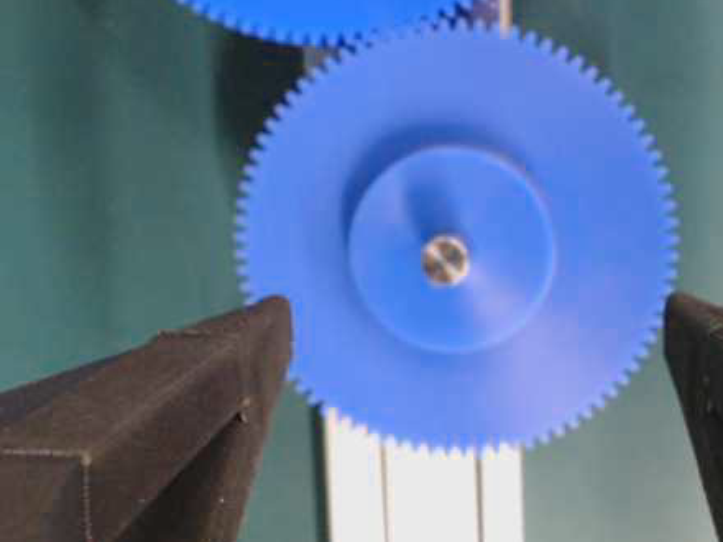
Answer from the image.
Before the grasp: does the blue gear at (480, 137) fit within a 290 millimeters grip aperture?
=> yes
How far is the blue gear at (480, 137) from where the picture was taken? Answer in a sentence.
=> The estimated depth of the blue gear at (480, 137) from the camera is 28.8 centimeters.
